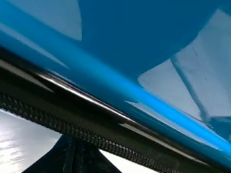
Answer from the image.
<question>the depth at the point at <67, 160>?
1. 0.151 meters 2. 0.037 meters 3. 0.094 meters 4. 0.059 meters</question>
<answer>3</answer>
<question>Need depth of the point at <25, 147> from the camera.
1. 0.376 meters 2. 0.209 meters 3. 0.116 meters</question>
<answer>2</answer>
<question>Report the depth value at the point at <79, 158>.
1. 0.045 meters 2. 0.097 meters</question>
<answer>2</answer>
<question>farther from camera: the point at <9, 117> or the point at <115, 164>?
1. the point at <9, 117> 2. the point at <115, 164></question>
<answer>2</answer>
